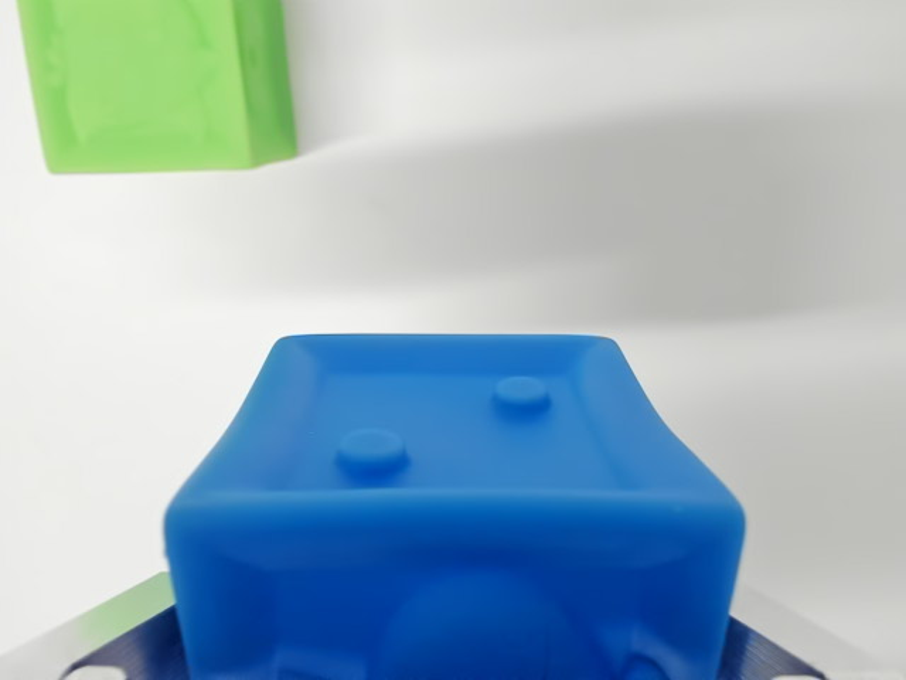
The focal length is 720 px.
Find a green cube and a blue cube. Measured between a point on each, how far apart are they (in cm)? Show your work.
Green cube: at (146, 84), depth ≈ 18.2 cm
Blue cube: at (416, 506), depth ≈ 7.0 cm
Offset in the image plane ≈ 11.1 cm
Depth offset = 18.2 - 7.0 = 11.2 cm
Distance = √(offset in the image plane² + depth offset²) = √(11.1² + 11.2²) = 15.8 cm
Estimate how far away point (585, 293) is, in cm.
24.7
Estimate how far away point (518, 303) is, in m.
0.25
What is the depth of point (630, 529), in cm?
7.2
